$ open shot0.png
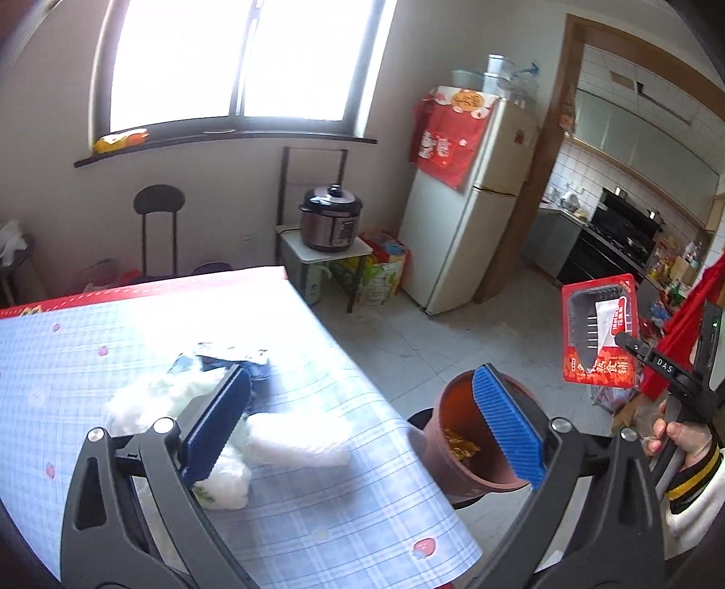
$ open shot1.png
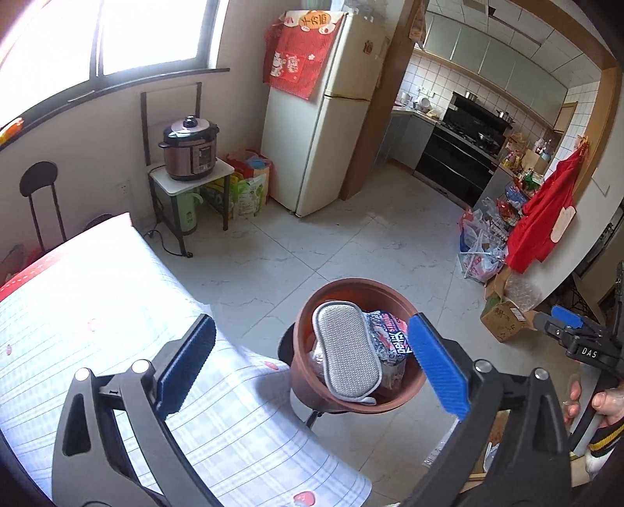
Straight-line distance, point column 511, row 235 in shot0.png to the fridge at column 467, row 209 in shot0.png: 571 millimeters.
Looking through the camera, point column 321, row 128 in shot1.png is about 1194 millimeters away.
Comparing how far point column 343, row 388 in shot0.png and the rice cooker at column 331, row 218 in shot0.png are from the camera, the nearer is point column 343, row 388 in shot0.png.
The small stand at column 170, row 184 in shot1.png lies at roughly 969 millimeters from the camera.
